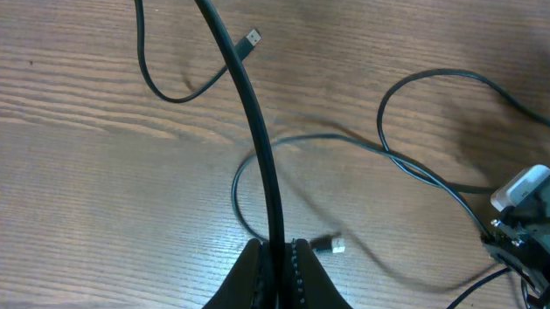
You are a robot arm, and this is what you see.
I'd like to know the distance between pixel (223, 135) and pixel (366, 276). Answer in meters.
0.216
Depth of pixel (366, 276) from the viewer? Answer in meters.
0.303
Pixel (223, 135) or pixel (242, 281), farther from camera?
pixel (223, 135)
